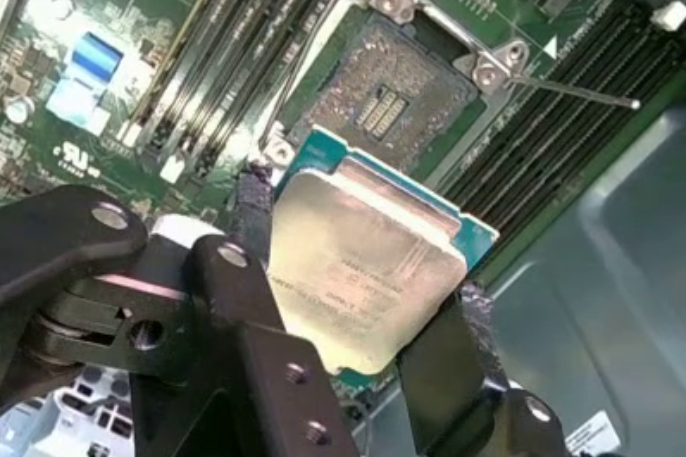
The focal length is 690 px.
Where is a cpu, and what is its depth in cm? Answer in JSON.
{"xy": [352, 295], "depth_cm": 14.9}
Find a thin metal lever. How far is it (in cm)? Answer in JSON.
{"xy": [576, 90], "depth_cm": 26.0}
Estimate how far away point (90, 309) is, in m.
0.099
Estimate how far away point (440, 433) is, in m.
0.133
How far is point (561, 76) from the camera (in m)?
0.258
